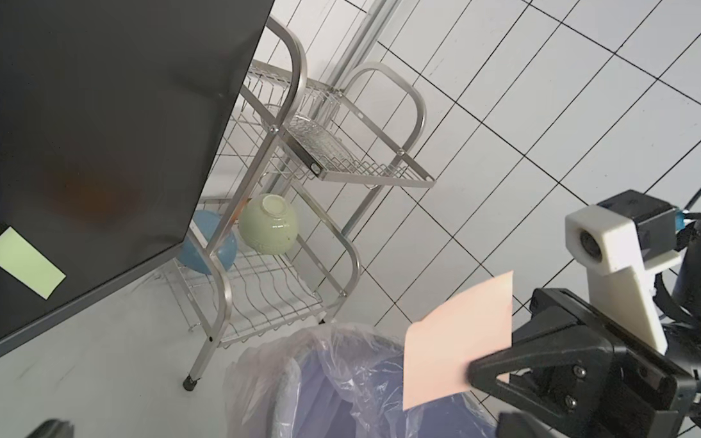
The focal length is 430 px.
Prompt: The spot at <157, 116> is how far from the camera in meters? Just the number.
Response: 0.265

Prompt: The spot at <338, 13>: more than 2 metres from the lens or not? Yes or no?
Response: No.

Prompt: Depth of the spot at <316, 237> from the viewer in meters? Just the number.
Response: 0.854

